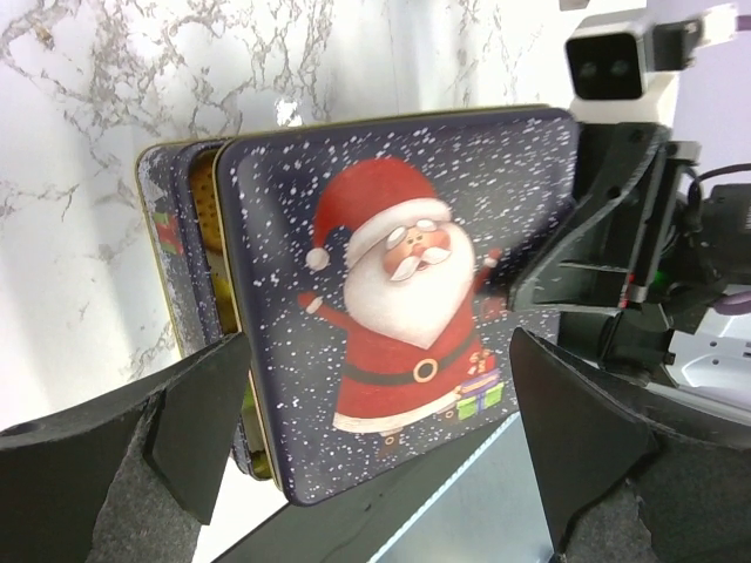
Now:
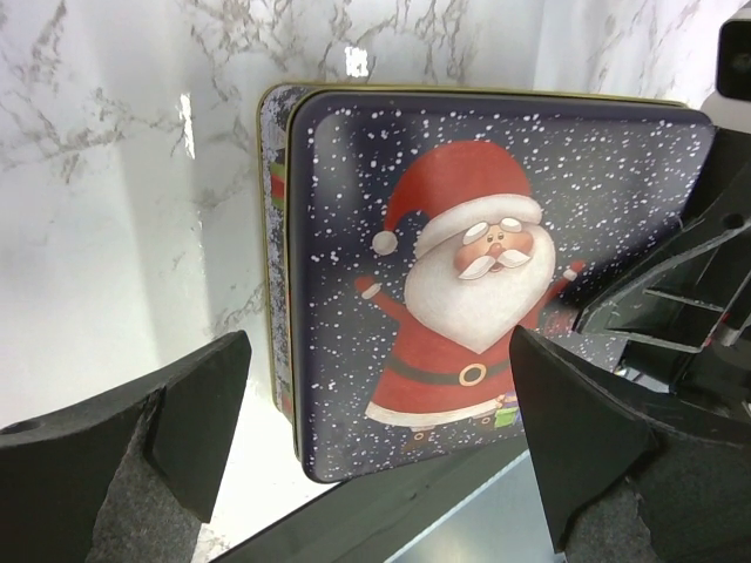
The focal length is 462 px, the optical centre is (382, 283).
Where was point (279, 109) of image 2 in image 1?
[150, 167]
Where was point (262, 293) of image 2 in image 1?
[171, 330]
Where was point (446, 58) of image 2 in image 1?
[309, 104]
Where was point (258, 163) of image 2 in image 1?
[145, 215]
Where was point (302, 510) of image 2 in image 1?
[251, 536]
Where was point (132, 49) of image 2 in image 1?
[10, 136]
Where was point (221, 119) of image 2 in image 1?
[105, 183]
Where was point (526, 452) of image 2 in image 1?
[479, 449]
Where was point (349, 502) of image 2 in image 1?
[301, 520]
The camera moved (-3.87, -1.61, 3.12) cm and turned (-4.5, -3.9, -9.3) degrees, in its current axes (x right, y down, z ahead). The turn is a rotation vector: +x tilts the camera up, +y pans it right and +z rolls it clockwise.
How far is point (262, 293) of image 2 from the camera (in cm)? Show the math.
Match in image 1: (171, 330)
Lens distortion: small
With the camera's turn undone = (171, 330) rotated by (4.5, 3.9, 9.3) degrees = (206, 262)
Shift in x = 206 - 262 = -56 px
Pixels from centre = 206 - 382 = -176 px
Depth = (focal length * move right - pixels from centre * move ahead) / shift = (462 * (-3.87) - (-176) * 3.12) / (-56) = (-1787.94 - (-549.12)) / (-56) = -1238.82 / (-56) = 22.1 cm
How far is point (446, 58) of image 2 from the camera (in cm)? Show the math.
Match in image 1: (309, 104)
Lens distortion: small
With the camera's turn undone = (309, 104) rotated by (4.5, 3.9, 9.3) degrees = (372, 55)
Shift in x = 372 - 446 = -74 px
Pixels from centre = 372 - 382 = -10 px
Depth = (focal length * move right - pixels from centre * move ahead) / shift = (462 * (-3.87) - (-10) * 3.12) / (-74) = (-1787.94 - (-31.2)) / (-74) = -1756.74 / (-74) = 23.7 cm
